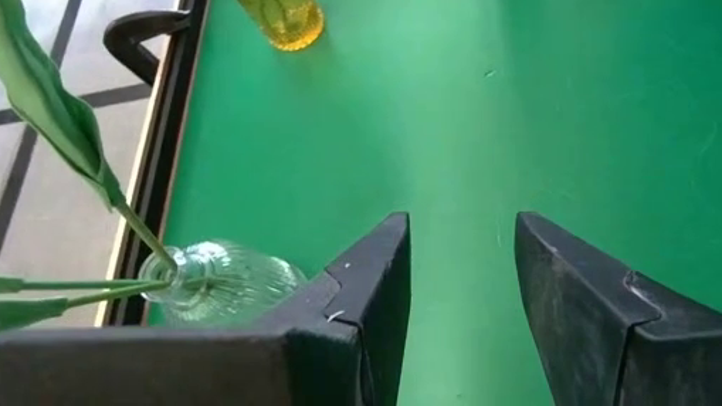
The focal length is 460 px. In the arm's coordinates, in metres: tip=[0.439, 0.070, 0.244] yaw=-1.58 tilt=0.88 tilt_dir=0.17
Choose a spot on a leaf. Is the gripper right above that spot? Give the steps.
Leaf: pixel (54, 112)
Where the gripper would land: (509, 351)
Gap right in the image ≈ -0.149 m
Gap up in the image ≈ 0.058 m
Image right, in the arm's axes = (cos(yaw), sin(yaw)) = (cos(-1.58), sin(-1.58)) = (-0.009, -1.000)
Image up, in the arm's axes = (-sin(yaw), cos(yaw)) = (1.000, -0.009)
Move = gap right × image right + gap up × image up = -0.149 × (-0.009, -1.000) + 0.058 × (1.000, -0.009) = (0.059, 0.148) m
Goal = tip + move = (0.439, 0.070) + (0.059, 0.148) = (0.498, 0.218) m
Distance to move = √(0.059² + 0.148²) = 0.159 m
Lined up (within 0.02 m)? 0.159 ≥ 0.02, so no
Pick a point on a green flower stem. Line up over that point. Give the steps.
Green flower stem: pixel (29, 286)
Where the gripper would land: (509, 351)
Gap right in the image ≈ -0.198 m
Gap up in the image ≈ 0.010 m
Image right, in the arm's axes = (cos(yaw), sin(yaw)) = (cos(-1.58), sin(-1.58)) = (-0.009, -1.000)
Image up, in the arm's axes = (-sin(yaw), cos(yaw)) = (1.000, -0.009)
Move = gap right × image right + gap up × image up = -0.198 × (-0.009, -1.000) + 0.010 × (1.000, -0.009) = (0.012, 0.198) m
Goal = tip + move = (0.439, 0.070) + (0.012, 0.198) = (0.451, 0.268) m
Distance to move = √(0.012² + 0.198²) = 0.198 m
Lined up before moving (within 0.02 m)? 0.198 ≥ 0.02, so no
